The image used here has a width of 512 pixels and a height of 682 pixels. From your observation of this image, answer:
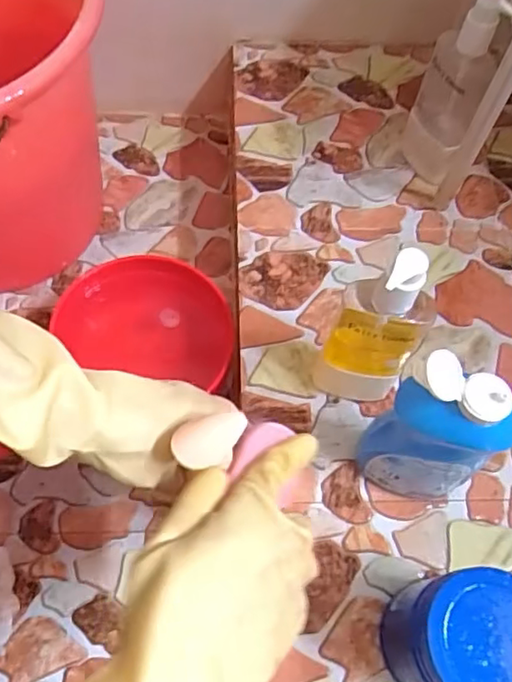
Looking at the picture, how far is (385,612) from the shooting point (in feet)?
1.636

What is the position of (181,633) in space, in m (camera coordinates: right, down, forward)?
(-0.036, 0.142, 0.295)

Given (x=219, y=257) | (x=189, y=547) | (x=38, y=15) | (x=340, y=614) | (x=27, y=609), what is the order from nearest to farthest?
(x=189, y=547), (x=340, y=614), (x=27, y=609), (x=38, y=15), (x=219, y=257)

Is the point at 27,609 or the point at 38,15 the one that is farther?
the point at 38,15

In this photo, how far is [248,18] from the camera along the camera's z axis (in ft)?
2.704

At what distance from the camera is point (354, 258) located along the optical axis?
66.3 cm

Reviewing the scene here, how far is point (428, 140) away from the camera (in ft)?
2.271

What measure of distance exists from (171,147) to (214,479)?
0.645m

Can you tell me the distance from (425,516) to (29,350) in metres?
0.373

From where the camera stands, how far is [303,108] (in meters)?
0.762

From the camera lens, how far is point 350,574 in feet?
1.691

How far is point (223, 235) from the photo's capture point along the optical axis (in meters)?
0.820

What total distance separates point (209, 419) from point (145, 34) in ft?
2.215

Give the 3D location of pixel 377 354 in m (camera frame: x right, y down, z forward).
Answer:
(0.100, 0.011, 0.503)

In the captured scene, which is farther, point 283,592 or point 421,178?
point 421,178

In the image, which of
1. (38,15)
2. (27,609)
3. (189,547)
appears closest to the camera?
(189,547)

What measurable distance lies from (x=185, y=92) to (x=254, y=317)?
0.464m

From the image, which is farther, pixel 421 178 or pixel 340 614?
pixel 421 178

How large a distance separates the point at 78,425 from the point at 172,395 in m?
0.069

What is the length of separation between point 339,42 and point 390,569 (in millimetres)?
681

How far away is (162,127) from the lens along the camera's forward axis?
900 mm

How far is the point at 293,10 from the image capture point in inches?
31.79

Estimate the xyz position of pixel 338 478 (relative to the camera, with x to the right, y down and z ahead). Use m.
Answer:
(0.074, 0.125, 0.551)
